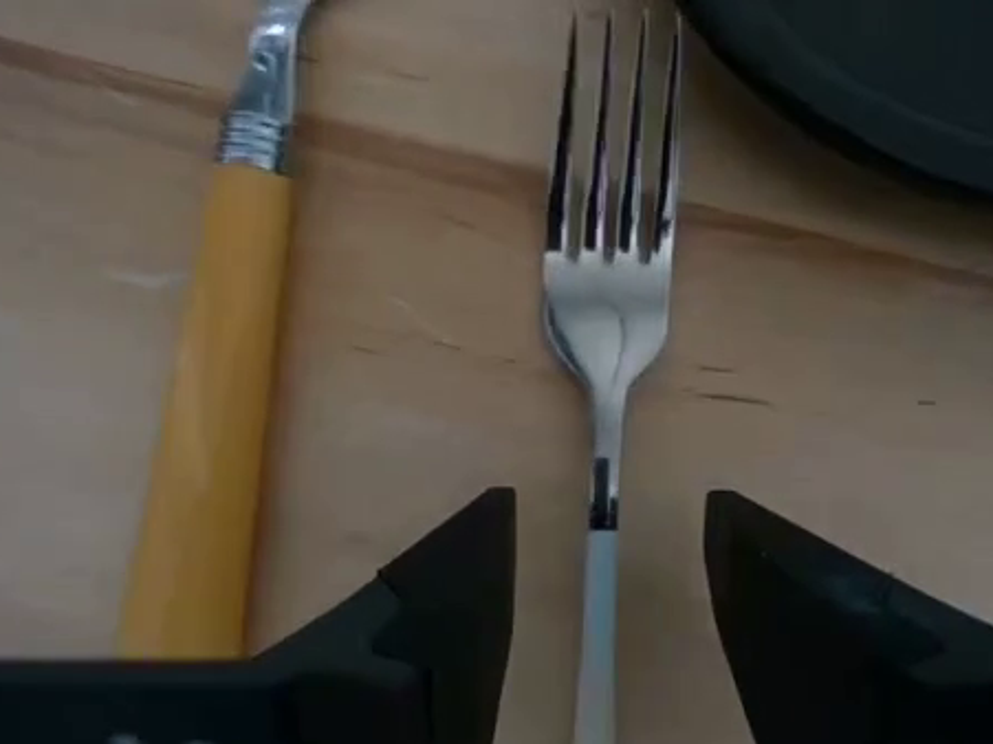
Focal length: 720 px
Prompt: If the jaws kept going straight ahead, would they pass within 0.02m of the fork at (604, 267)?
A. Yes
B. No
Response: B. No

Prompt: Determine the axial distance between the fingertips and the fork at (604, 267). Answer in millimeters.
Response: 17mm.

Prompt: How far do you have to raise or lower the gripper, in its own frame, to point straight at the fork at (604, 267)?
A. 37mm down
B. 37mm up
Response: B. 37mm up

